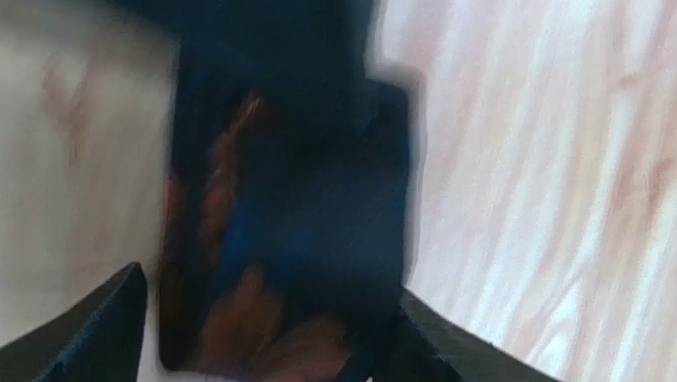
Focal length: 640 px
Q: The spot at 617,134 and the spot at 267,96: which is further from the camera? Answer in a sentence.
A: Out of the spot at 617,134 and the spot at 267,96, the one further from the camera is the spot at 617,134.
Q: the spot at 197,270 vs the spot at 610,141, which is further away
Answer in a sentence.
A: Between the spot at 197,270 and the spot at 610,141, the greater distance from the camera belongs to the spot at 610,141.
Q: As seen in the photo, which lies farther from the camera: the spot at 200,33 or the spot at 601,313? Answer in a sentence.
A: Between the spot at 200,33 and the spot at 601,313, the one lying at greater depth is the spot at 601,313.
